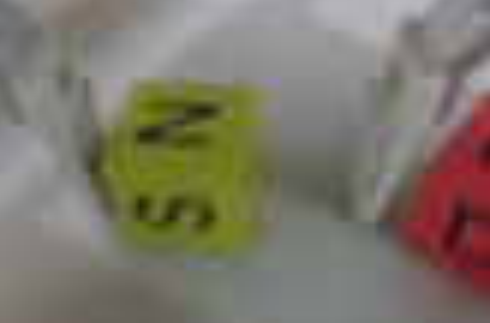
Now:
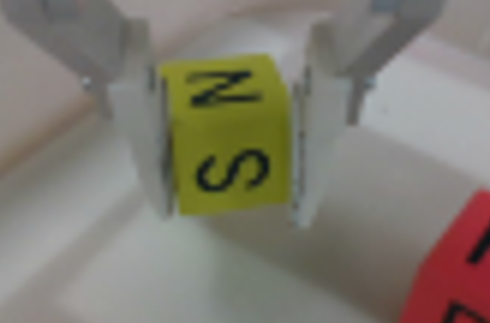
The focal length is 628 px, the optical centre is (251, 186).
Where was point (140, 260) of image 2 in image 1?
hidden
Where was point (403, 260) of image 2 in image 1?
[406, 172]
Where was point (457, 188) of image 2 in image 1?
[462, 98]
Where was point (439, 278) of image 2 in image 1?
[447, 179]
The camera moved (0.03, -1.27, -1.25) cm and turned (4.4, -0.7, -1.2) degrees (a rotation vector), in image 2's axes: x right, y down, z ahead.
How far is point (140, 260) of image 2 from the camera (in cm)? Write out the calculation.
Same point in image 1: hidden, so can't triangulate
Estimated depth ~ 21.0 cm
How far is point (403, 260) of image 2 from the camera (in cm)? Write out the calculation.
Same point in image 1: (406, 172)
Lens distortion: small
Corrected for the turn = (406, 172) rotated by (-4.4, 0.7, 1.2) degrees = (414, 224)
Shift in y = 224 - 260 = -36 px
Pixels from centre = 224 - 186 = 38 px
Depth = (focal length * move down - pixels from centre * move ahead) / shift = (628 * (-1.27) - 38 * (-1.25)) / (-36) = (-797.56 - (-47.5)) / (-36) = -750.06 / (-36) = 20.8 cm
